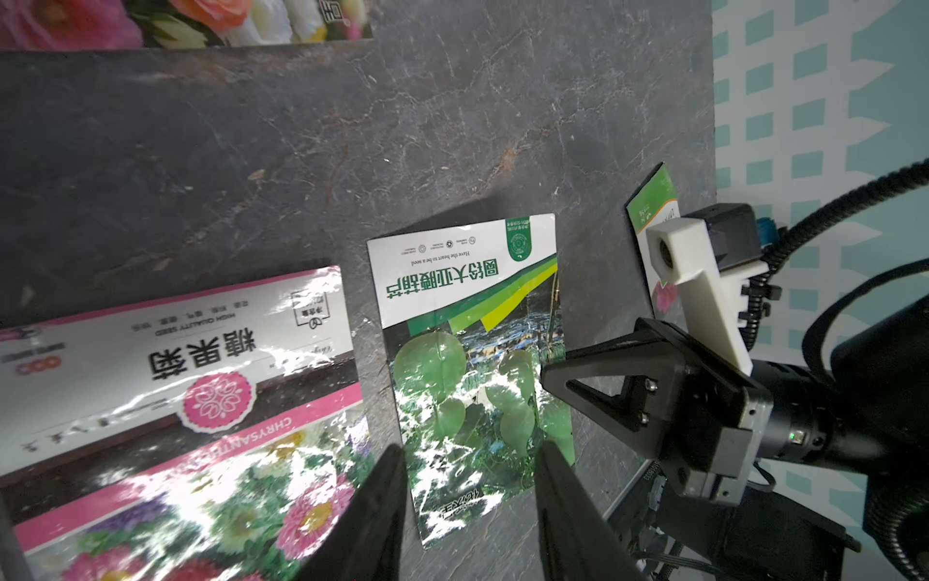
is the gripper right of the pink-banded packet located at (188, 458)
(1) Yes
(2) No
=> (1) Yes
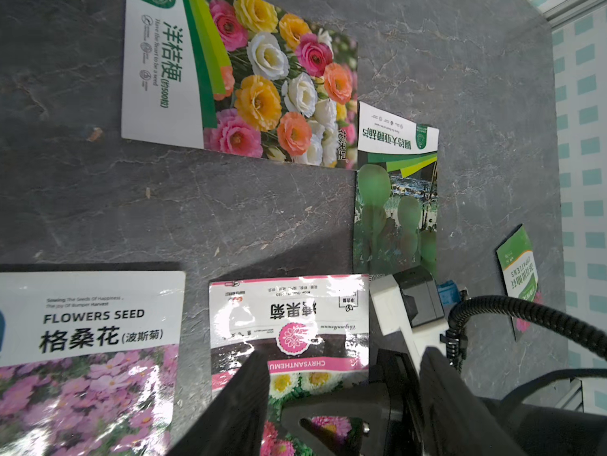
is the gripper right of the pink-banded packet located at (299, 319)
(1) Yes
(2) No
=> (1) Yes
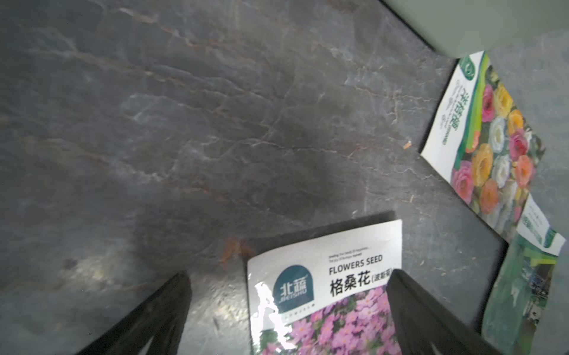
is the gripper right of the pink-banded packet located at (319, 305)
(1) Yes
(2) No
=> (2) No
